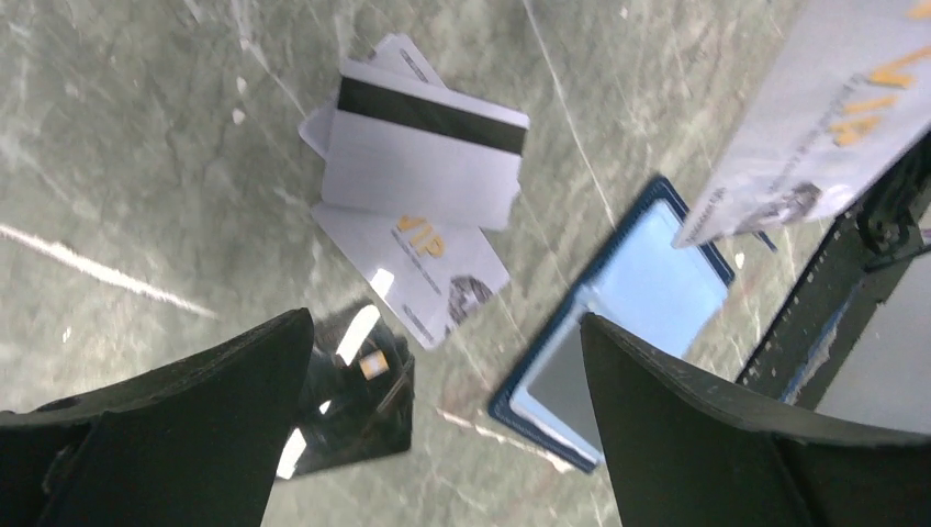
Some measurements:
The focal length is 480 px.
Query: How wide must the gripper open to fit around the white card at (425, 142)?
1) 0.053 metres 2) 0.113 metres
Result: 1
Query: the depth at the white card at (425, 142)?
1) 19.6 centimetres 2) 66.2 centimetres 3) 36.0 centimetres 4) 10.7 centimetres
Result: 1
